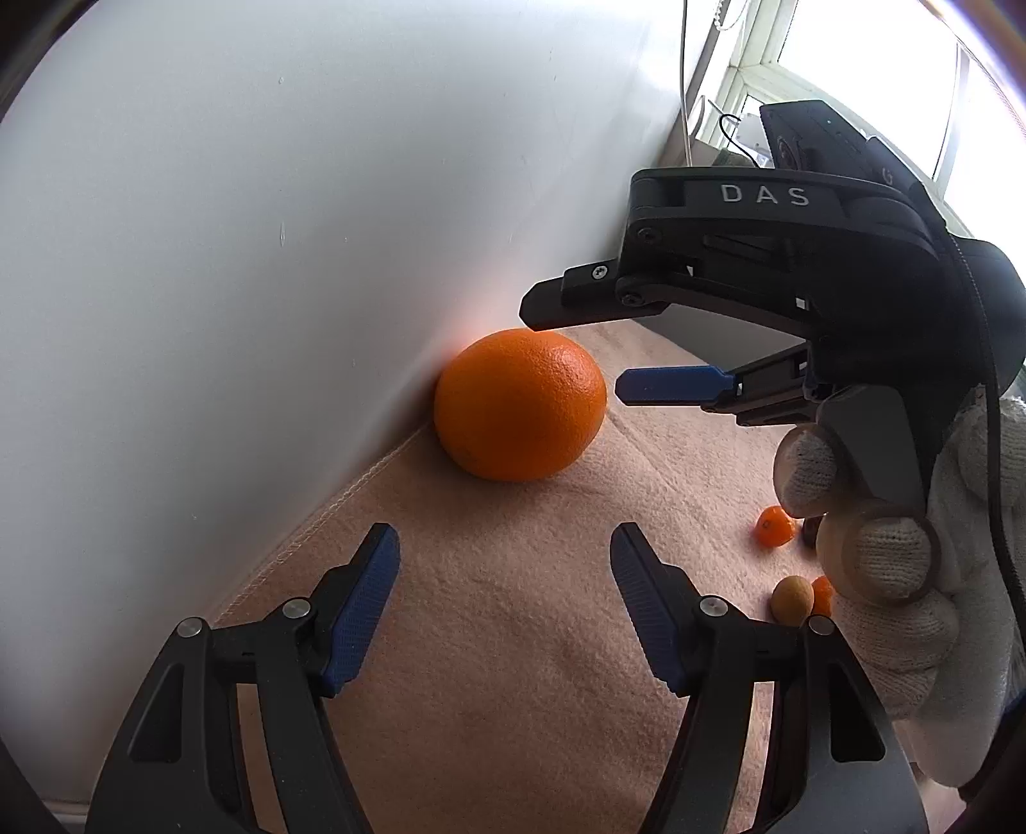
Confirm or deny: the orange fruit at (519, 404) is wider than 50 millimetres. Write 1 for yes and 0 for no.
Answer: 1
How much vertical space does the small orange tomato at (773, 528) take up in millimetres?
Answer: 15
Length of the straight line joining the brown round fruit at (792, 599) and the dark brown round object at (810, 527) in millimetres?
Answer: 74
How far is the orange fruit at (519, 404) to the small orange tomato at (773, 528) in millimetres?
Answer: 154
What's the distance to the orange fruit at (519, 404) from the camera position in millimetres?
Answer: 133
